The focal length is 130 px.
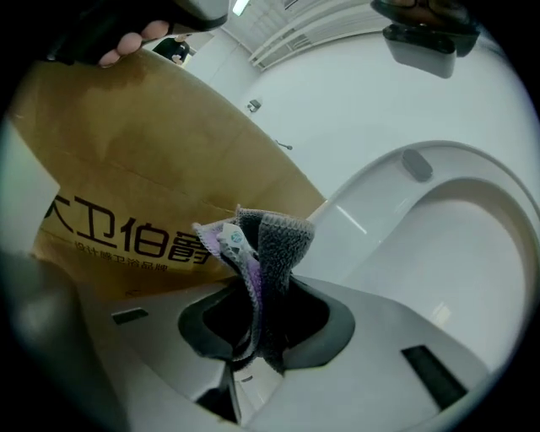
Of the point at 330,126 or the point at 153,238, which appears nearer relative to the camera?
the point at 153,238

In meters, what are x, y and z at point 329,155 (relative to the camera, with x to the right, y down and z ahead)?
(0.207, -0.205, 0.403)

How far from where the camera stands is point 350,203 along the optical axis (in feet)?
0.381

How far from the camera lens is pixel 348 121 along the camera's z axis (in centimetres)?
38.7

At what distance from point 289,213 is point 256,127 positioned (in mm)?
181

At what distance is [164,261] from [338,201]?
11.63 inches

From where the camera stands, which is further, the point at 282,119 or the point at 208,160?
the point at 282,119

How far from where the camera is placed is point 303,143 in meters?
0.503

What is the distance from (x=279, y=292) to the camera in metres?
0.079

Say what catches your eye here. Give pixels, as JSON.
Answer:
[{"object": "white toilet seat", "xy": [447, 211]}]

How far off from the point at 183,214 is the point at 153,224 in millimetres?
50

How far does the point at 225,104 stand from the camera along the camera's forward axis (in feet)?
0.353

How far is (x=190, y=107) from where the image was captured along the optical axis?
94 millimetres

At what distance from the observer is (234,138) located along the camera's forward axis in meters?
0.136

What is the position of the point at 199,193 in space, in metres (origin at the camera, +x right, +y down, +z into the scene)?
(-0.098, -0.028, 0.160)

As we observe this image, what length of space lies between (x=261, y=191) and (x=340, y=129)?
44.9 centimetres

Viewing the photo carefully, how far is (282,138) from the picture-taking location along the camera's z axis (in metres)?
0.610

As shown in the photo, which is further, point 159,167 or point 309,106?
point 309,106
